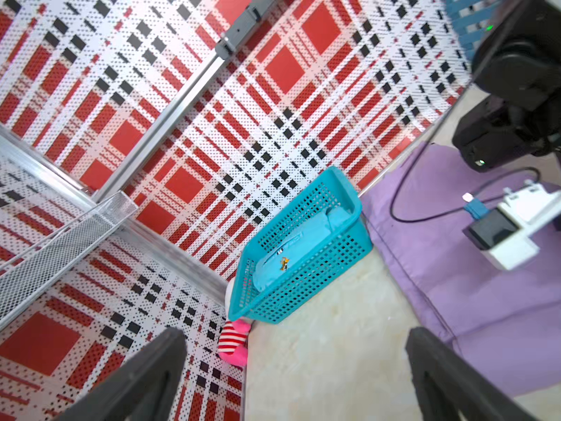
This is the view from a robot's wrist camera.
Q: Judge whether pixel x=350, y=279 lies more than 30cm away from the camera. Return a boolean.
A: True
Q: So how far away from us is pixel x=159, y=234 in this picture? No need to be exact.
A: Approx. 67cm.
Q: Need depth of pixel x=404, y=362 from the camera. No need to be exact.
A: Approx. 29cm.
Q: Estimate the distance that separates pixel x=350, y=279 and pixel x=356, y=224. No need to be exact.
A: Approx. 11cm.
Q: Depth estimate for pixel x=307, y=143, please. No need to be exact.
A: Approx. 62cm.
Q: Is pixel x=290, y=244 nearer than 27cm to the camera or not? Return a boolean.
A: False
